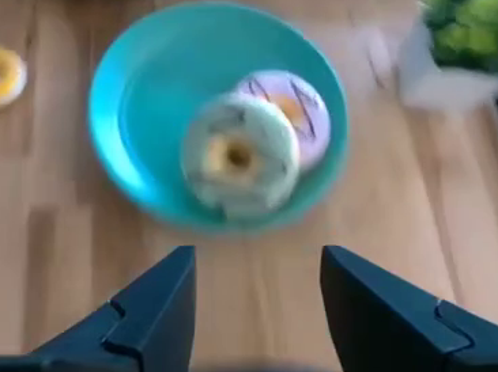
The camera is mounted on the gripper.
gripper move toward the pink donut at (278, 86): right 3.1cm, up 1.0cm and forward 24.8cm
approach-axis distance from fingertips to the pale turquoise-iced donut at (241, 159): 19.3cm
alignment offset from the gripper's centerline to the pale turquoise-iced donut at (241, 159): right 0.1cm and down 3.2cm
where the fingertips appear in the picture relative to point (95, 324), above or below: above
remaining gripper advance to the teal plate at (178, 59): 28.3cm
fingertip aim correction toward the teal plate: left 4.8cm and up 2.7cm
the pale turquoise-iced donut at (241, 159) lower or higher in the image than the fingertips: higher
